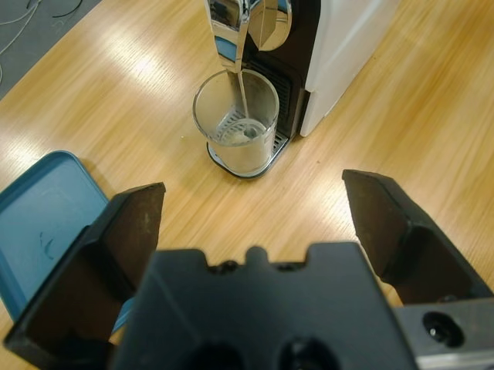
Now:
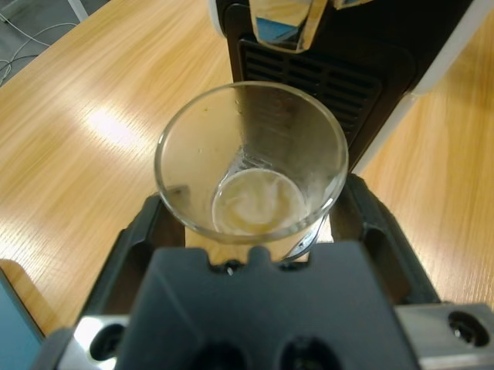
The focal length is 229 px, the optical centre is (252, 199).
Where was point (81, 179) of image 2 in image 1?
[129, 113]
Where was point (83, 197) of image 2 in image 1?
[131, 126]
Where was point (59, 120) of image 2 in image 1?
[112, 67]
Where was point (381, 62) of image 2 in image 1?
[286, 73]
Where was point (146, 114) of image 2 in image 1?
[173, 69]
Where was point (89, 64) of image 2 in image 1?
[133, 21]
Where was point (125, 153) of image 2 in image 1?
[158, 98]
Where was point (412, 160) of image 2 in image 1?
[352, 128]
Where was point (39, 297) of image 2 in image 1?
[105, 182]
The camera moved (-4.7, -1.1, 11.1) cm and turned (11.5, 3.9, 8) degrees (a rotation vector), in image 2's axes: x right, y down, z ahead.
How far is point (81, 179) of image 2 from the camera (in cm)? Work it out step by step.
Match in image 1: (129, 113)
Lens distortion: small
Corrected for the turn = (129, 113) rotated by (-11.5, -3.9, -8) degrees = (107, 178)
Parallax in x = 107 - 81 = 26 px
Pixels from centre = 107 - 252 = -145 px
Depth = (focal length · move right - pixels from centre · move ahead) / parallax = (229 · (-4.7) - (-145) · 11.1) / 26 = (-1076.3 - (-1609.5)) / 26 = 533.2 / 26 = 20.5 cm
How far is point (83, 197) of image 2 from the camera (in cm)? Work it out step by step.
Match in image 1: (131, 126)
Lens distortion: small
Corrected for the turn = (131, 126) rotated by (-11.5, -3.9, -8) degrees = (109, 191)
Parallax in x = 109 - 83 = 26 px
Pixels from centre = 109 - 252 = -143 px
Depth = (focal length · move right - pixels from centre · move ahead) / parallax = (229 · (-4.7) - (-143) · 11.1) / 26 = (-1076.3 - (-1587.3)) / 26 = 511 / 26 = 19.7 cm
